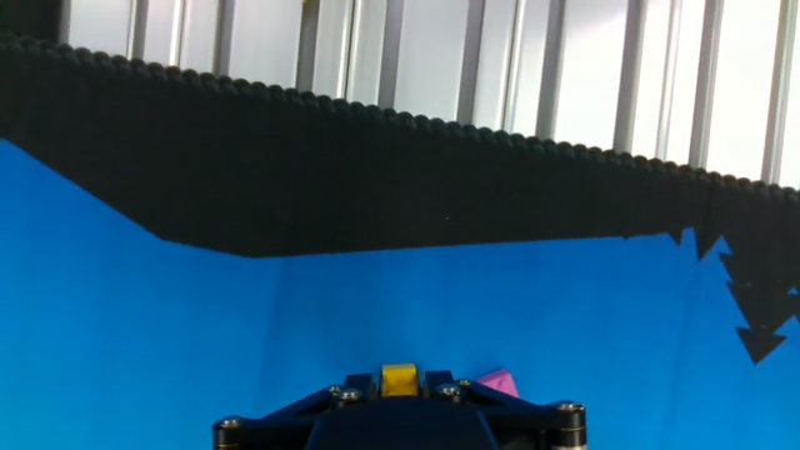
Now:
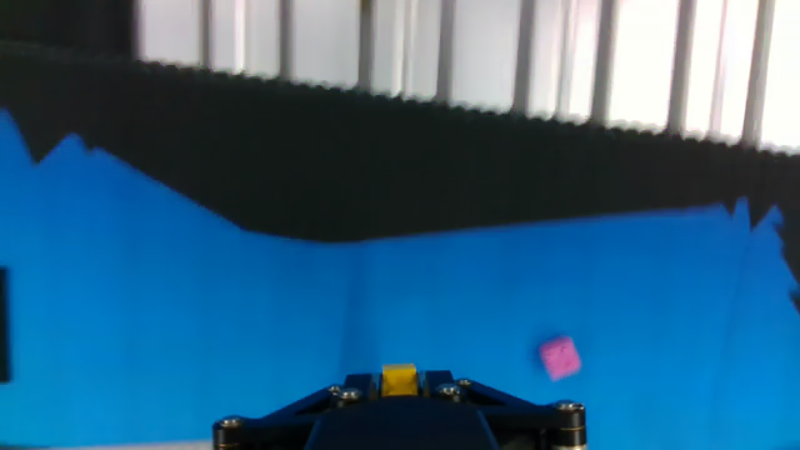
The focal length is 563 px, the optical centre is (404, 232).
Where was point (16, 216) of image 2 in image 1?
out of view
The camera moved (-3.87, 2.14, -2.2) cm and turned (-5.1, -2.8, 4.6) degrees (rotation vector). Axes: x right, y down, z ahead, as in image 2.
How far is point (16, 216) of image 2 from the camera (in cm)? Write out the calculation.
In image 1: out of view, so can't triangulate
Estimated depth ≈ 29.7 cm
